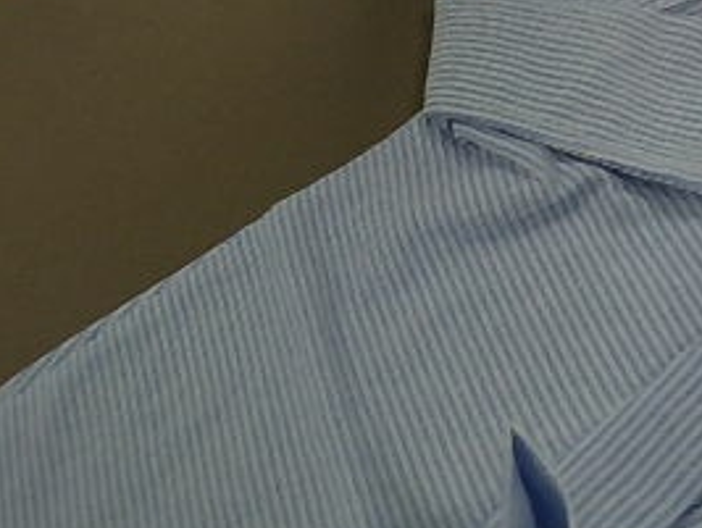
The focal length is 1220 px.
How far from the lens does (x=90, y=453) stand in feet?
0.936

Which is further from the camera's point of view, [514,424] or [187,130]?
[187,130]

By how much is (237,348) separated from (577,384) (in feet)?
0.273

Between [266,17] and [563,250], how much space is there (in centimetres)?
13.1

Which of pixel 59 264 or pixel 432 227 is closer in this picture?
pixel 432 227

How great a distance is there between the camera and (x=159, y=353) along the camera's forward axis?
297 millimetres

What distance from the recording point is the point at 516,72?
1.005 ft

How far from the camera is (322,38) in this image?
34.7 centimetres

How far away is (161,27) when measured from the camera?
37.3cm

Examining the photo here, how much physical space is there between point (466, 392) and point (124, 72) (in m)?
0.162

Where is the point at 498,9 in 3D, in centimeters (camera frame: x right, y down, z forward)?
(3.9, -6.7, 32.0)

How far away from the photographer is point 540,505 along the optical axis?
0.737ft

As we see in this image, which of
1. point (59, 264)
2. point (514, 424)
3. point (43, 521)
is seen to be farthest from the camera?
point (59, 264)

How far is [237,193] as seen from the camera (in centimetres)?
32.2

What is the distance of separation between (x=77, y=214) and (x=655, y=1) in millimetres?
164

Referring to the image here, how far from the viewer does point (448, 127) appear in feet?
1.025

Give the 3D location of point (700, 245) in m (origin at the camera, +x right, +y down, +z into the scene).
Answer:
(0.077, -0.004, 0.268)

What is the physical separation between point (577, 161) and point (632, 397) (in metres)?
0.066

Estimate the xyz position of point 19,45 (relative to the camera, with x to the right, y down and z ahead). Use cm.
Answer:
(-10.5, -6.9, 39.0)

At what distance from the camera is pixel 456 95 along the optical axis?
0.308 metres

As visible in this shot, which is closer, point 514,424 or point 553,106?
point 514,424

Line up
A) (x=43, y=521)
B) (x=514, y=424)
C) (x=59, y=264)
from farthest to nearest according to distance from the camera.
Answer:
(x=59, y=264) → (x=43, y=521) → (x=514, y=424)

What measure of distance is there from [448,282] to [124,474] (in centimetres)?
8.7
